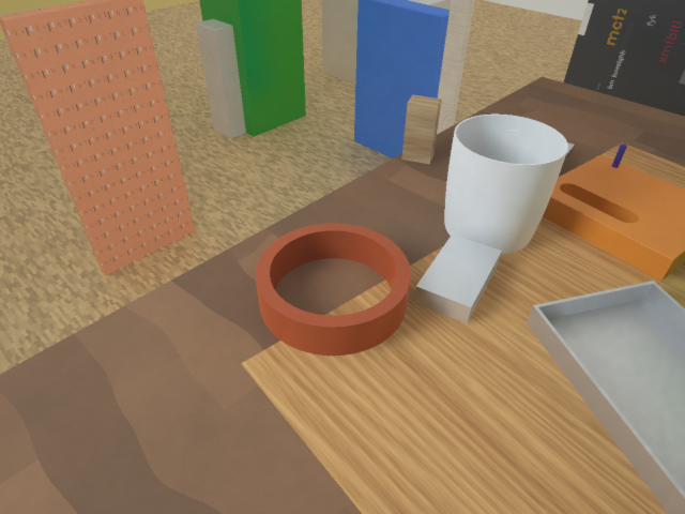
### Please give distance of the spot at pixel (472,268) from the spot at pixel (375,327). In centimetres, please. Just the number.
8

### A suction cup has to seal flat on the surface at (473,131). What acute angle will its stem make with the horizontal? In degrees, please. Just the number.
0

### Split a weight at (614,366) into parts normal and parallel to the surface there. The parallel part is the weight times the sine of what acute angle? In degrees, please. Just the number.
0

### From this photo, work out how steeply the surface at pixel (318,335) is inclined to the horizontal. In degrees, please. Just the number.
90

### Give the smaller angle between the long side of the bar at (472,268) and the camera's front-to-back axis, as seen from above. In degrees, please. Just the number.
30

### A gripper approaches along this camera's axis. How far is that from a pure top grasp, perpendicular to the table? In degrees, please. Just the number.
50

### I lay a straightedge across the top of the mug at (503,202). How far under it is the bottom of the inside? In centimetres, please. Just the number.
7

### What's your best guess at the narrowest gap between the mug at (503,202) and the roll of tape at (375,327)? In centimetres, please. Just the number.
6

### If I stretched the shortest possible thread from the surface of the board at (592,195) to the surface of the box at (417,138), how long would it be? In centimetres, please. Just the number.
10

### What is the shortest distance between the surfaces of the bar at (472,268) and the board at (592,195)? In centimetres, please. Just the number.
8

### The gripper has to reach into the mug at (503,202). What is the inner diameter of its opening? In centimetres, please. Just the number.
7

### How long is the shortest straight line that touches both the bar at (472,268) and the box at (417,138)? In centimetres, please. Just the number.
12

